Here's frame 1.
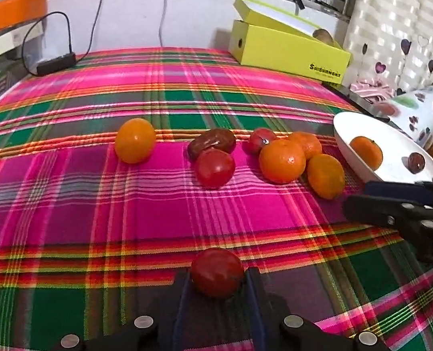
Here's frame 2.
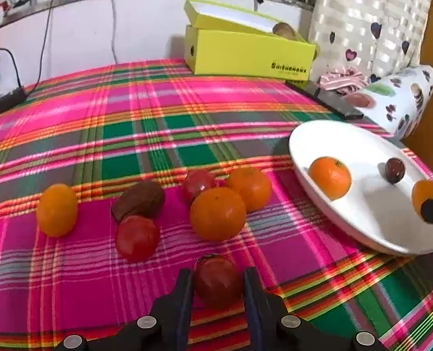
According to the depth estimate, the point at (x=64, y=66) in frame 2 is 22 inches from the camera.
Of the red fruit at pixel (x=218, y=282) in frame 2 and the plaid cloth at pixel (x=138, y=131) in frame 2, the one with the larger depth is the plaid cloth.
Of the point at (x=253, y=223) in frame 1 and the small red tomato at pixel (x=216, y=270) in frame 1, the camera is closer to the small red tomato at pixel (x=216, y=270) in frame 1.
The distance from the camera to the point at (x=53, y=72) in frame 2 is 22 inches.
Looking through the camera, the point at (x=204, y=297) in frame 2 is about 4 inches away.
